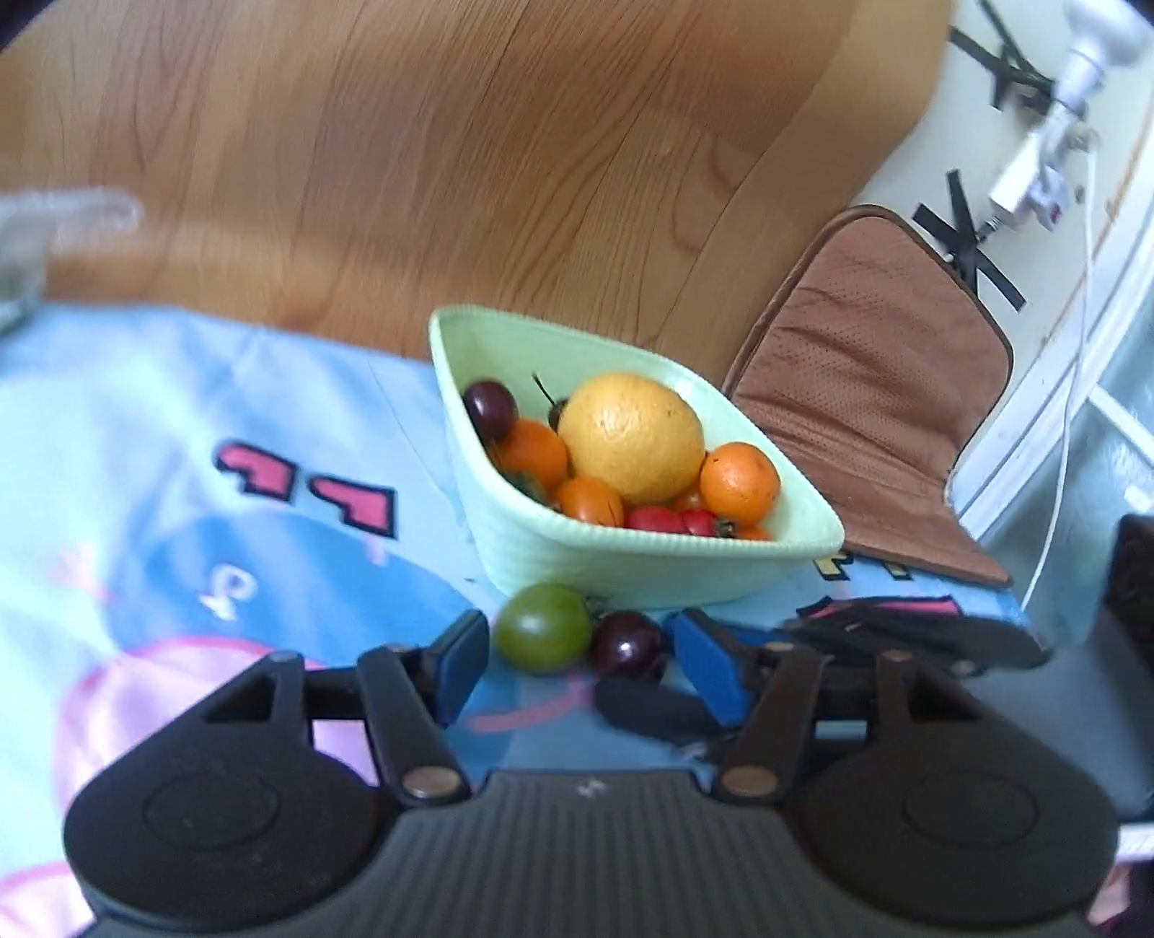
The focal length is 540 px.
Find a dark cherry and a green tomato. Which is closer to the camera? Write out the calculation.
Dark cherry: at (491, 410), depth ≈ 19.3 cm
Green tomato: at (543, 625), depth ≈ 15.8 cm
Depths: 15.8 < 19.3
Closer to the camera: green tomato
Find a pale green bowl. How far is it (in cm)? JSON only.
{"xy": [650, 571], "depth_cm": 17.1}
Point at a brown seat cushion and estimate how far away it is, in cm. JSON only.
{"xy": [866, 405], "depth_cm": 45.8}
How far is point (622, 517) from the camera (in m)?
0.216
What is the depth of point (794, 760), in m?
0.062
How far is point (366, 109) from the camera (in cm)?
23.1
